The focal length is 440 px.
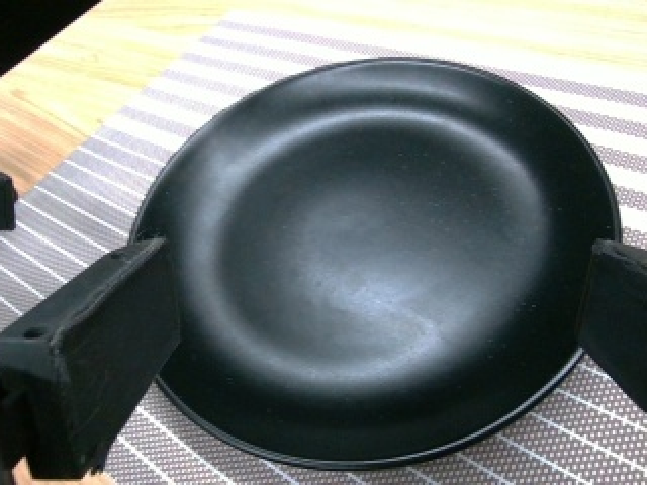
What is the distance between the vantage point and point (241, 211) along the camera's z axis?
0.23m

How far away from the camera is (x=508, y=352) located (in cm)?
15.3

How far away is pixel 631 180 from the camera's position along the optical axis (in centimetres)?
19.9

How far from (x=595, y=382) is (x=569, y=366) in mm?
32

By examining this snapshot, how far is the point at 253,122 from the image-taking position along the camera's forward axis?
0.25 meters

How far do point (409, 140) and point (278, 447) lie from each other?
0.16 m

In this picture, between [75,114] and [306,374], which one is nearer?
[306,374]

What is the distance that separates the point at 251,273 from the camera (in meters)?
0.21

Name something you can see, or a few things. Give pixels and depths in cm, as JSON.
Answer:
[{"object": "plate", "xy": [377, 251], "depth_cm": 19.9}]

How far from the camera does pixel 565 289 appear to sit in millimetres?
158

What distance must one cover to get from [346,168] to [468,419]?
13.7 centimetres

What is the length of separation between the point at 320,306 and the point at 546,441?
0.10 meters

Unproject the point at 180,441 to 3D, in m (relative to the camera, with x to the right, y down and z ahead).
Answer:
(-0.058, 0.081, 0.180)

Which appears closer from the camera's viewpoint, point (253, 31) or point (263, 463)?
point (263, 463)

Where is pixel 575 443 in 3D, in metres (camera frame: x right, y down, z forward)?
(0.087, 0.069, 0.147)

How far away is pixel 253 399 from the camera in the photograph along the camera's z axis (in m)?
0.17

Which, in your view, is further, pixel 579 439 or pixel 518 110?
pixel 518 110

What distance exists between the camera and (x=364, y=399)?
0.522 ft
